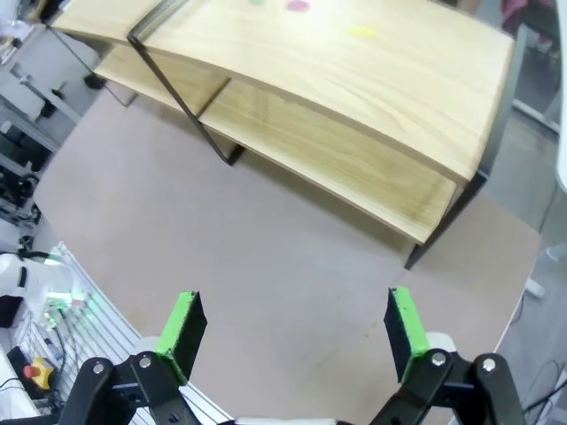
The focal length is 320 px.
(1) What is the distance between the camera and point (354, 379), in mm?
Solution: 478 mm.
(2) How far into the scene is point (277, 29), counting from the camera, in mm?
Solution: 285 mm.
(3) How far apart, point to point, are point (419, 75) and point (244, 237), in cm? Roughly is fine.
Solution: 43 cm.
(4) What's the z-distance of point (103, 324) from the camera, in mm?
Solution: 757 mm.
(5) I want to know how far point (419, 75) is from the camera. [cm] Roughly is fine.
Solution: 24 cm.
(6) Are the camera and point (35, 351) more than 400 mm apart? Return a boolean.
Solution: True
